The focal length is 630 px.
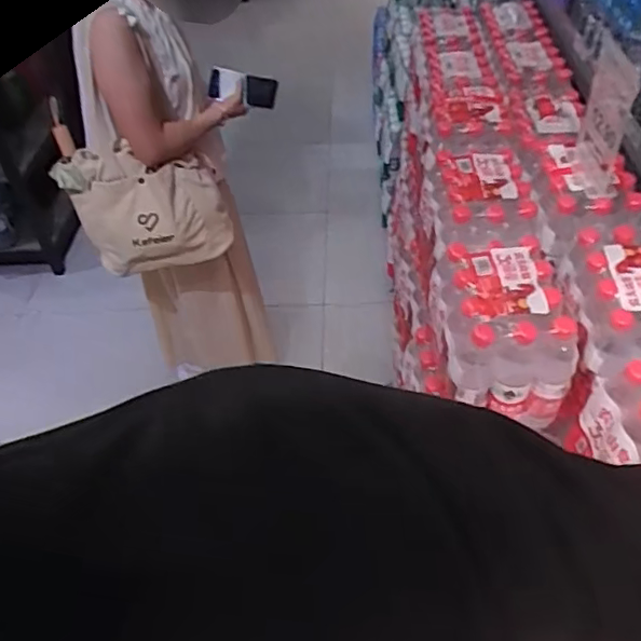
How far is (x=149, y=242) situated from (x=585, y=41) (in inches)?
42.42

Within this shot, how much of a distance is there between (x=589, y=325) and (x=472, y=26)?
3.094 ft

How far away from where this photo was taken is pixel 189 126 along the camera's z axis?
130.5 centimetres

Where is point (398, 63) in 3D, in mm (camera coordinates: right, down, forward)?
(225, -739, 1804)

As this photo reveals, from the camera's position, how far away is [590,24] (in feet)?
4.60

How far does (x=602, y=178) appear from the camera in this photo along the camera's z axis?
108.1 centimetres

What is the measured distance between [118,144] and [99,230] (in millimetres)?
180

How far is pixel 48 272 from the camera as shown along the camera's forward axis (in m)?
2.25

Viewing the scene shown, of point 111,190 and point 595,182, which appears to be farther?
point 111,190

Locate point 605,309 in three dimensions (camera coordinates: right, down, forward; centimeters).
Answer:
(42.0, -1.7, 92.4)

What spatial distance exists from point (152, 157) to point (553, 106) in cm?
84.3

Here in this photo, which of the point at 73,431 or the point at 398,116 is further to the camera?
the point at 398,116

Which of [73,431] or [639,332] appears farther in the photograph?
[639,332]

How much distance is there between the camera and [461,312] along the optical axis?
3.019ft

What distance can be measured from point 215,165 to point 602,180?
0.76 m

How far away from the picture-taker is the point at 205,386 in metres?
0.25

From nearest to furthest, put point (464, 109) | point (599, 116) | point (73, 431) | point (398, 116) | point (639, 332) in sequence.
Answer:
point (73, 431) < point (639, 332) < point (599, 116) < point (464, 109) < point (398, 116)

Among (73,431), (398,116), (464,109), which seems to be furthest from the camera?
(398,116)

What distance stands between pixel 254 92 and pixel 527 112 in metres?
0.57

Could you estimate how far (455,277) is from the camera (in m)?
0.97

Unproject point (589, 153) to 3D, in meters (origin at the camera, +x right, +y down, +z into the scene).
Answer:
(0.476, -0.295, 1.111)

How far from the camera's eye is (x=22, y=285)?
2240 mm

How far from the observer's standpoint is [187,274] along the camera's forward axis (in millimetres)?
1635
